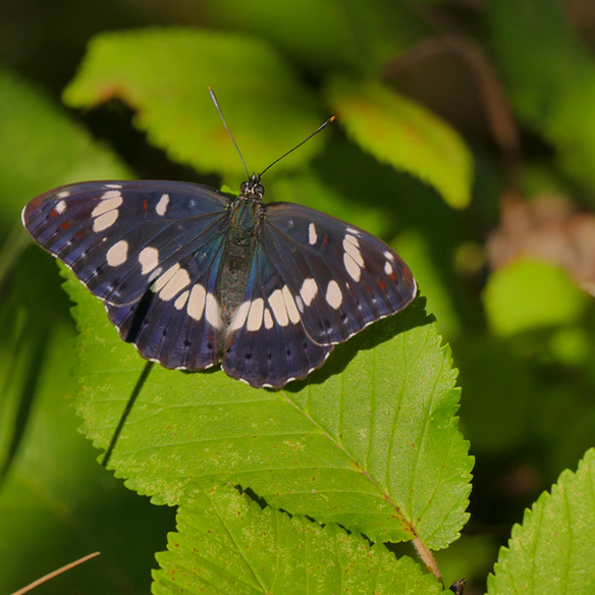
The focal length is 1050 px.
- What's the camera depth reading for the sunlit leaf seen at (292, 433)? Give it in metres.
- Approximately 0.139 m
